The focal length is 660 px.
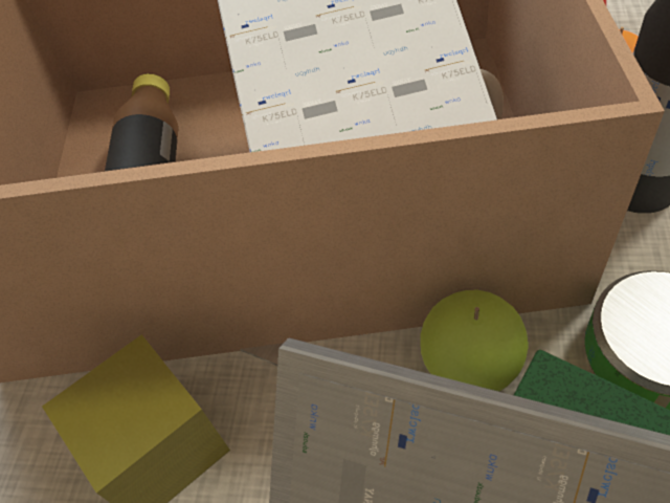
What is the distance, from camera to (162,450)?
35.1 cm

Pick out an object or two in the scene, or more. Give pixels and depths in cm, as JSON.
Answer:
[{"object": "block", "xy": [135, 428], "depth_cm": 35.1}, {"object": "can", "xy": [664, 340], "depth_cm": 37.3}]

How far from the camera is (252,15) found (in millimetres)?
414

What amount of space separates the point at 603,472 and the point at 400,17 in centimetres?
29.4

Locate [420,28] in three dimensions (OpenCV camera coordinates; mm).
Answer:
(52, -137, 401)

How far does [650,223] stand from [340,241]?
250 millimetres

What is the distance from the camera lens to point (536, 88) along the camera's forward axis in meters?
0.464

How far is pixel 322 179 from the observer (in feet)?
1.036

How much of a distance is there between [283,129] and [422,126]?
0.082 m

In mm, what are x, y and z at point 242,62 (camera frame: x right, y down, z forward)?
(-56, -115, 405)

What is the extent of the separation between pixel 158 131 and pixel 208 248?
0.647ft

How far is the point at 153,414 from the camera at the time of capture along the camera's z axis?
1.161 ft

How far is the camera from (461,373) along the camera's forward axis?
14.44 inches

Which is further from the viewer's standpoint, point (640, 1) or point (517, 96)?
point (640, 1)

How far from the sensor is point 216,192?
317 mm

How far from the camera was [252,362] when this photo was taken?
437 mm

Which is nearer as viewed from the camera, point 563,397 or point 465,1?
point 563,397
